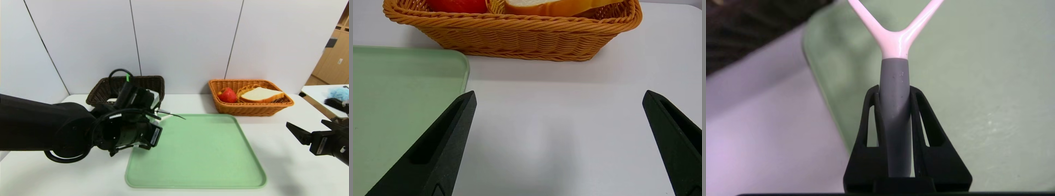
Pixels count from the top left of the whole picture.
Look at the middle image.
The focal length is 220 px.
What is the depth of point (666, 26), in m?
0.39
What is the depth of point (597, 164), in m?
0.24
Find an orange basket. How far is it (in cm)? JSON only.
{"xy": [524, 38], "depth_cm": 27.7}
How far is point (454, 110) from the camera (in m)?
0.10
